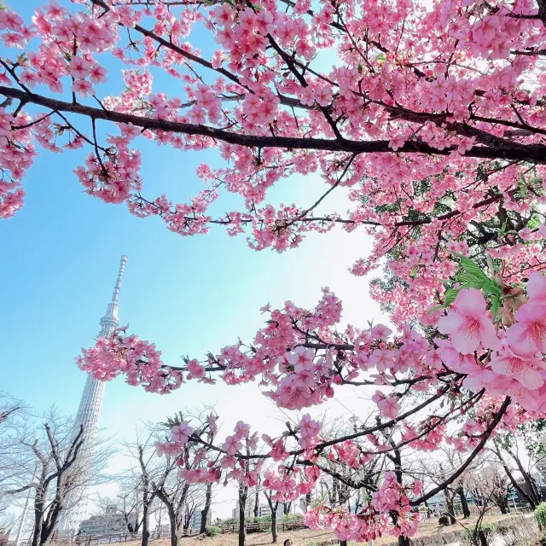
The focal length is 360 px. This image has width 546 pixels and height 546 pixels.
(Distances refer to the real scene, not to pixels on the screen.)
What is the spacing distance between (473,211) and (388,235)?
1.61m

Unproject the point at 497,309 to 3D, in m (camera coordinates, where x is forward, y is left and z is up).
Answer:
(0.88, -0.56, -0.09)

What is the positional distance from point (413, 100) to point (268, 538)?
2478cm

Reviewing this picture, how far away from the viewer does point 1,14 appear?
9.16ft

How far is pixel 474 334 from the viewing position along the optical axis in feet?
3.12

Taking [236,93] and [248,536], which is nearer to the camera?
[236,93]

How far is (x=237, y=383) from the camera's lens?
14.1ft

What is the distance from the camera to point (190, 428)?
2.62m

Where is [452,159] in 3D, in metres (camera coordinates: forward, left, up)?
(5.43, -2.73, 1.72)

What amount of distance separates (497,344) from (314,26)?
4.48 m

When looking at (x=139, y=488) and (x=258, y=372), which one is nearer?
(x=258, y=372)

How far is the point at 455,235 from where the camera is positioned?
640cm

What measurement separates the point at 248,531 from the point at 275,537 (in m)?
4.89

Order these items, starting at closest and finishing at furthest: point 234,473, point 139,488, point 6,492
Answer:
point 234,473 < point 6,492 < point 139,488

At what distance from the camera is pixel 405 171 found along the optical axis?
4156 millimetres

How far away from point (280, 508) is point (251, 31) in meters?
47.9

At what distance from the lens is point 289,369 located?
8.59 feet

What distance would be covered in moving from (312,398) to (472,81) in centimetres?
314

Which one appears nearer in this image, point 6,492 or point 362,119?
point 362,119

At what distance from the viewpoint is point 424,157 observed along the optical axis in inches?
194

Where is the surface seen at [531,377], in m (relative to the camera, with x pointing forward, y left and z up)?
(0.90, -0.65, -0.26)

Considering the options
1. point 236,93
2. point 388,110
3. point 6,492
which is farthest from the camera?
point 6,492

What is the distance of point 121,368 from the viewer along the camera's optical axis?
166 inches
